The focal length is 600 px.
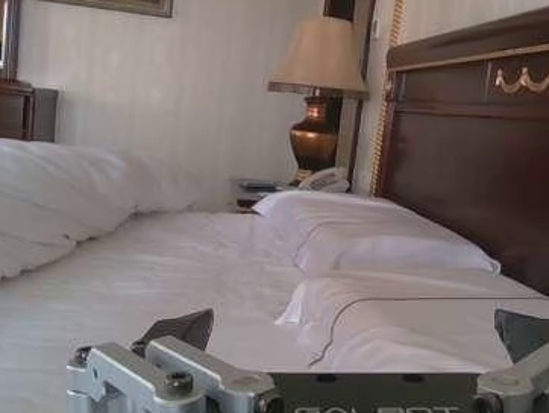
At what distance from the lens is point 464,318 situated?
0.77 m

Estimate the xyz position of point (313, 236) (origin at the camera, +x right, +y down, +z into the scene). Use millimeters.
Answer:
(92, 68, 1379)

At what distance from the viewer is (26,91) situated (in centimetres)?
311.5

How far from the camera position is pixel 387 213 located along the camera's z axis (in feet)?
5.07

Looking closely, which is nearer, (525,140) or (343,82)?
(525,140)

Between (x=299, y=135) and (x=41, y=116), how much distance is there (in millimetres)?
1628

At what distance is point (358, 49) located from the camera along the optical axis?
8.759 ft

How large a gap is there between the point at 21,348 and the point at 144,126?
295.6cm

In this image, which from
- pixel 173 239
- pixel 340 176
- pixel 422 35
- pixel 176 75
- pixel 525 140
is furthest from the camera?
pixel 176 75

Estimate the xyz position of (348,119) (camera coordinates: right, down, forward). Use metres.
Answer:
(0.348, -0.410, 2.754)

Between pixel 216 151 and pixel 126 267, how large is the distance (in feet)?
8.38

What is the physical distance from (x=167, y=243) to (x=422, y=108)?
851 mm

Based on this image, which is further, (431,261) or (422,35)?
(422,35)

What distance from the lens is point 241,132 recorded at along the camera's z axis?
3.74 meters

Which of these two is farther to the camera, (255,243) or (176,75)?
(176,75)

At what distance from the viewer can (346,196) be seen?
1778 millimetres

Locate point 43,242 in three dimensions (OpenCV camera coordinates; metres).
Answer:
(-0.417, 0.064, 1.119)

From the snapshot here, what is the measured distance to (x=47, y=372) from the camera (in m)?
0.76

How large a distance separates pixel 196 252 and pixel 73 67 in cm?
254.9

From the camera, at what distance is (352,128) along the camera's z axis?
106.84 inches

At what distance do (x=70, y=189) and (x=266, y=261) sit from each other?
45.8cm

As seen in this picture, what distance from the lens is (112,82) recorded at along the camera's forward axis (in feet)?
11.83

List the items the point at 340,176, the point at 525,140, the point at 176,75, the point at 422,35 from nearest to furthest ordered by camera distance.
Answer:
the point at 525,140
the point at 422,35
the point at 340,176
the point at 176,75
